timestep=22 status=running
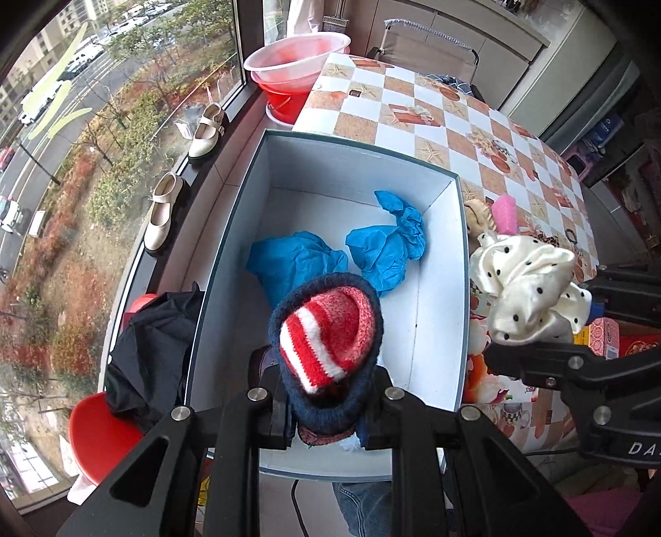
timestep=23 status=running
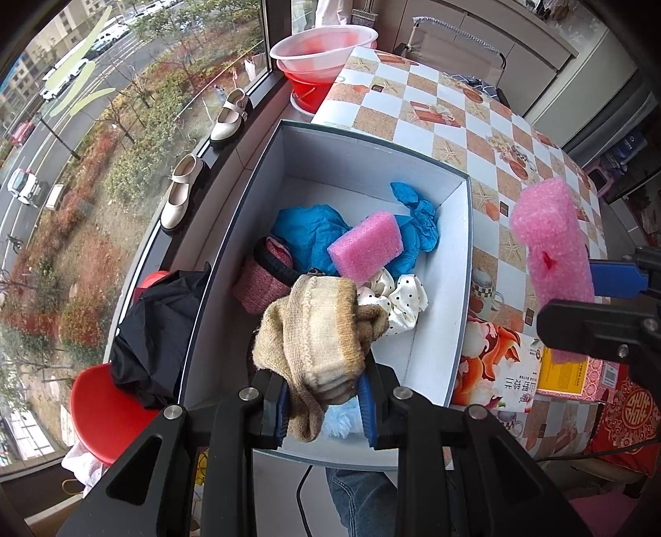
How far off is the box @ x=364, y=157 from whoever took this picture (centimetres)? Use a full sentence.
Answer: The estimated depth of the box @ x=364, y=157 from the camera is 24.2 centimeters.
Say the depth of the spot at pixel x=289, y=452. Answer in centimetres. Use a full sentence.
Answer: The camera sees the spot at pixel x=289, y=452 at a depth of 15.6 centimeters.
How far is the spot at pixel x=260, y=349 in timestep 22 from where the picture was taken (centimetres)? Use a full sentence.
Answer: The spot at pixel x=260, y=349 in timestep 22 appears at a camera distance of 22.3 centimeters.
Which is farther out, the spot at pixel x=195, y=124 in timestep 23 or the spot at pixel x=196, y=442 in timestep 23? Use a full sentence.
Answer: Between the spot at pixel x=195, y=124 in timestep 23 and the spot at pixel x=196, y=442 in timestep 23, the one lying at greater depth is the spot at pixel x=195, y=124 in timestep 23.
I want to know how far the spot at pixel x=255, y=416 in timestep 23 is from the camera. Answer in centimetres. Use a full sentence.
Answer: Measured from the camera, the spot at pixel x=255, y=416 in timestep 23 is 7.2 centimeters away.
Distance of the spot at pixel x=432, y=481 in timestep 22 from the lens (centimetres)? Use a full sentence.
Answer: From the lens, the spot at pixel x=432, y=481 in timestep 22 is about 4.2 centimeters away.
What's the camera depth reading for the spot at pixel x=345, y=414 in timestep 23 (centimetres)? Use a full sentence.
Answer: The distance between the lens and the spot at pixel x=345, y=414 in timestep 23 is 20.2 centimeters.
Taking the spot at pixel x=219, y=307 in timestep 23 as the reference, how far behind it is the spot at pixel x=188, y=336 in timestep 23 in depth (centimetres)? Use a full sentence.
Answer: The front-to-back separation from the spot at pixel x=219, y=307 in timestep 23 back to the spot at pixel x=188, y=336 in timestep 23 is 20.3 centimeters.
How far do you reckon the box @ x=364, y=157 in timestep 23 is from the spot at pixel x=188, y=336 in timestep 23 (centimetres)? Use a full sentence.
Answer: The distance of the box @ x=364, y=157 in timestep 23 from the spot at pixel x=188, y=336 in timestep 23 is about 39.8 centimeters.
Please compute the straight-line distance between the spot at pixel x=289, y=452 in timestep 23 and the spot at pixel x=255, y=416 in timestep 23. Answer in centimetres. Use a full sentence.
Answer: The actual distance between the spot at pixel x=289, y=452 in timestep 23 and the spot at pixel x=255, y=416 in timestep 23 is close to 11.8 centimeters.
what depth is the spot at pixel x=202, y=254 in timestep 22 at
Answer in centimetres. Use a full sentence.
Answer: The range from the camera to the spot at pixel x=202, y=254 in timestep 22 is 82.1 centimeters.
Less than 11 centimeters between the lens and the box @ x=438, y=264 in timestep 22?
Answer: No.
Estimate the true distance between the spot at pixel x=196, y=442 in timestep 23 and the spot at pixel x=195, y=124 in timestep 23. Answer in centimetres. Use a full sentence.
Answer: The actual distance between the spot at pixel x=196, y=442 in timestep 23 and the spot at pixel x=195, y=124 in timestep 23 is close to 188.6 centimeters.
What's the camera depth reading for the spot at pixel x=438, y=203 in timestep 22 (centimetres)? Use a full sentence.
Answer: The distance from the camera to the spot at pixel x=438, y=203 in timestep 22 is 25.9 centimeters.
